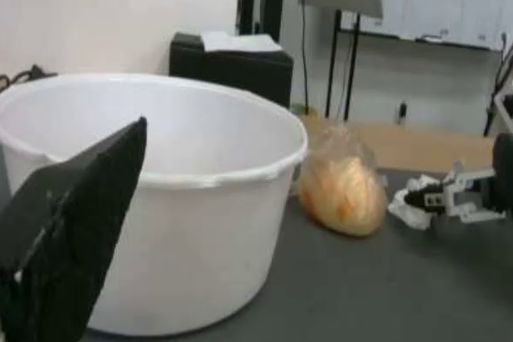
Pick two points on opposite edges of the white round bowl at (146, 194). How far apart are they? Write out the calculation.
True size ≈ 21.9 cm
Edge pixels: (146, 75), (146, 337)
Size in pixels = 337 − 75 = 262 px
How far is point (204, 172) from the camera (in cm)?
43.0
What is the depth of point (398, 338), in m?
0.31
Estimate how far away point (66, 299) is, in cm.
8.5
